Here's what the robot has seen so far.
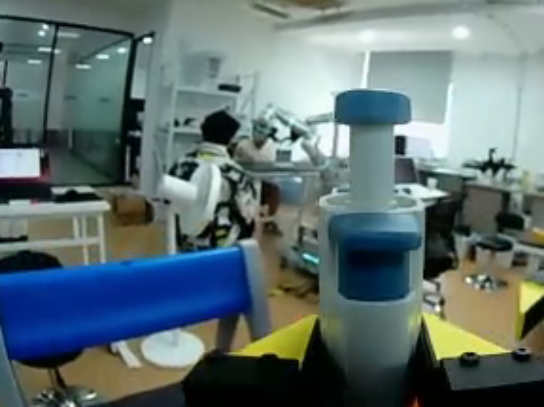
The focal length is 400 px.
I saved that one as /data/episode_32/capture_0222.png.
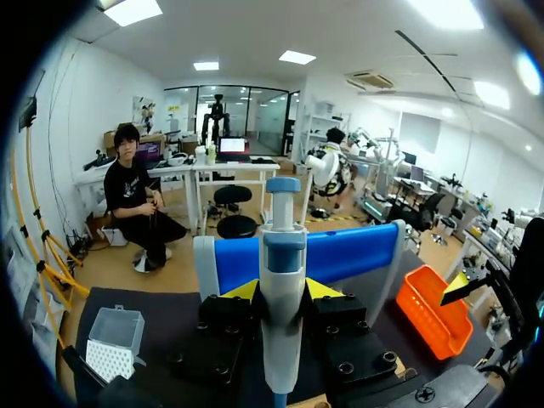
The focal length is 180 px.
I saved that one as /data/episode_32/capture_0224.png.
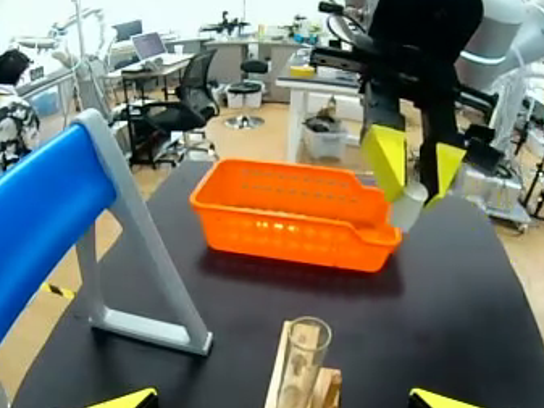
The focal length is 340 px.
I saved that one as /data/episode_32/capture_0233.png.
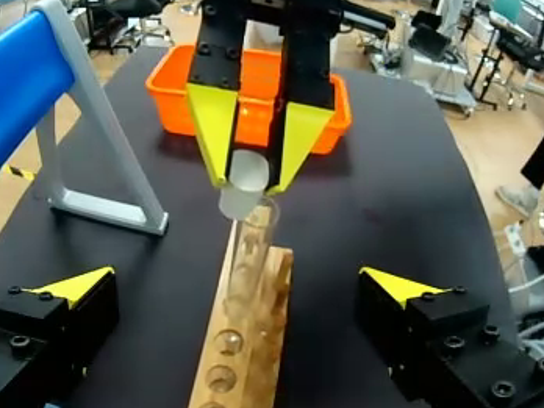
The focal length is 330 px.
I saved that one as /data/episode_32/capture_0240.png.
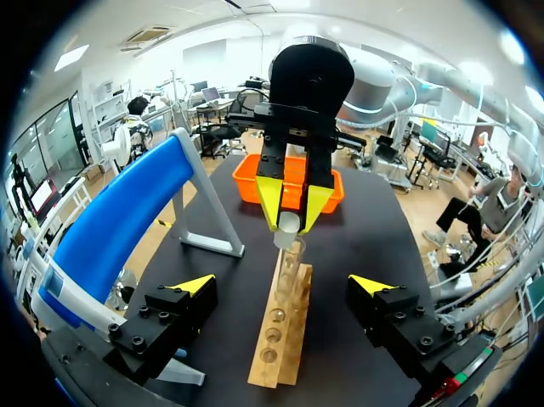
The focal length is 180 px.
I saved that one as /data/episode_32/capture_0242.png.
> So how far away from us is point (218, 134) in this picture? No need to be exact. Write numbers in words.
Two hundred four centimetres
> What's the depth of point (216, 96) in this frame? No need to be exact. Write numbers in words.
Two hundred twelve centimetres
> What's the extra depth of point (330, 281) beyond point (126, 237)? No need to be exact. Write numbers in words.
Twenty-one centimetres
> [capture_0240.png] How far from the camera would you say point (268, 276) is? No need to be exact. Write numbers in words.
Thirty-five centimetres
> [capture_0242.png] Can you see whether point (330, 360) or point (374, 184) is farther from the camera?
Point (374, 184)
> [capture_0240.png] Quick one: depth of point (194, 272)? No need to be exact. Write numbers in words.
Thirty-six centimetres
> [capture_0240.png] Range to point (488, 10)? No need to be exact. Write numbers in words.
One hundred seventy-three centimetres
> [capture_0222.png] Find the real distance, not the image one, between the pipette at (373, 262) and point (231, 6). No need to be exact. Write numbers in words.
Five hundred thirty-six centimetres
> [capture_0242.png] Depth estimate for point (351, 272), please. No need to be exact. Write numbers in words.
Thirty-six centimetres
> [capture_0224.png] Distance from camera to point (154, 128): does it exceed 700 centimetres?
No
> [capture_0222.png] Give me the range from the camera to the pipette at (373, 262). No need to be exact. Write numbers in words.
Eight centimetres
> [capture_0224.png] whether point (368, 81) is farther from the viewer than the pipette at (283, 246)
Yes
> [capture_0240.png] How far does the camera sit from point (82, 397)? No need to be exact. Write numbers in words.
Twenty-five centimetres
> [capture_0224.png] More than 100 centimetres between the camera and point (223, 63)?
Yes
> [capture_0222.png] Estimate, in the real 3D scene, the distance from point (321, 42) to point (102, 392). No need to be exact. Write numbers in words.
Five hundred sixty-three centimetres
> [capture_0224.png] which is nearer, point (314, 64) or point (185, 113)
Point (314, 64)
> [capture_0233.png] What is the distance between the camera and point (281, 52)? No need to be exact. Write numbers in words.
Three hundred sixty-four centimetres
